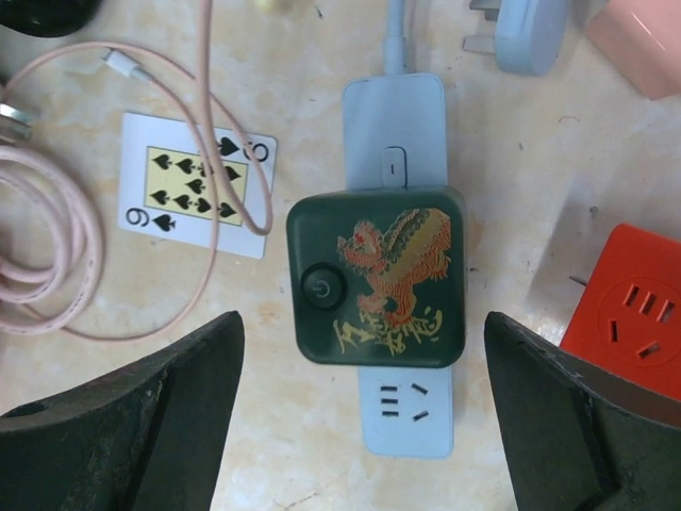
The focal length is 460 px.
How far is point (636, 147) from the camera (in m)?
0.199
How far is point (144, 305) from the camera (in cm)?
26.3
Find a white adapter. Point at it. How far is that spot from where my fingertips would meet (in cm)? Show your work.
Where the fingertips would meet: at (364, 322), depth ≈ 14.9 cm
White adapter: at (531, 20), depth ≈ 16.5 cm
Forward = object depth - fingertip depth = 16.5 - 14.9 = 1.6 cm
Right of the fingertips ≈ 6.0 cm
Down from the fingertips ≈ -10.7 cm
Distance = √(forward² + right² + down²) = √(1.6² + 6.0² + (-10.7)²) = 12.4 cm
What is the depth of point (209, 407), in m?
0.115
